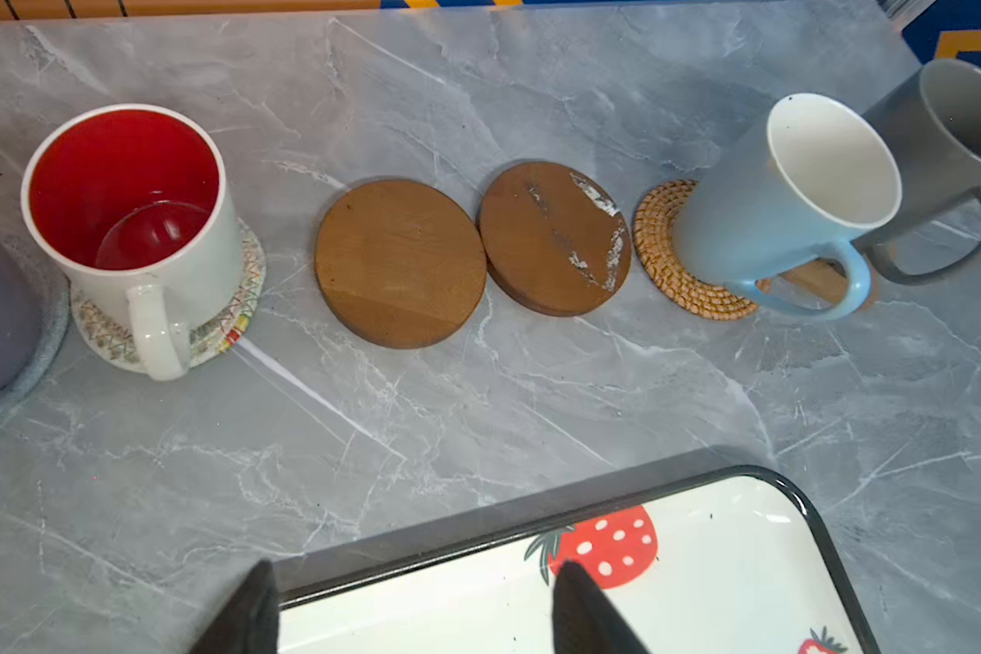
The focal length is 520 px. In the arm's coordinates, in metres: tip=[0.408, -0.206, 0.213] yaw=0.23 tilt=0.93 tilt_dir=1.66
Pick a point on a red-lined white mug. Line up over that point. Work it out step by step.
Red-lined white mug: pixel (126, 200)
Spot straight below the gripper: (343, 579)
Error right in the image ≈ -0.130 m
Error up in the image ≈ 0.178 m
Image right, in the arm's axes = (cos(yaw), sin(yaw)) = (cos(0.23), sin(0.23)) = (0.974, 0.228)
Image up, in the arm's axes = (-sin(yaw), cos(yaw)) = (-0.228, 0.974)
Move = error right × image right + error up × image up = -0.130 × (0.974, 0.228) + 0.178 × (-0.228, 0.974) = (-0.167, 0.144) m
Goal = tip + move = (0.408, -0.206) + (-0.167, 0.144) = (0.241, -0.062) m
Length of the move = √((-0.167)² + 0.144²) = 0.221 m
Lined up before the move (within 0.02 m)? 0.221 ≥ 0.02, so no
